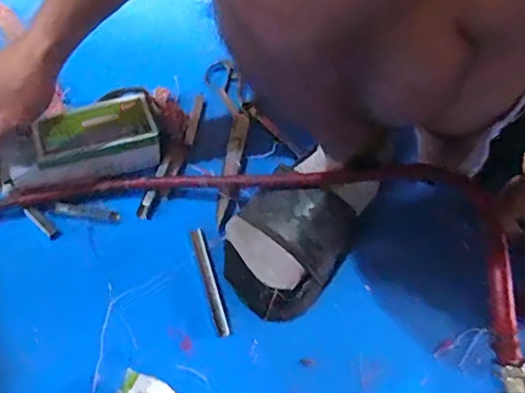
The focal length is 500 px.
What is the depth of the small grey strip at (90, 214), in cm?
49.9
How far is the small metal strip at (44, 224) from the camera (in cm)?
49.2
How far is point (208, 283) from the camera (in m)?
0.46
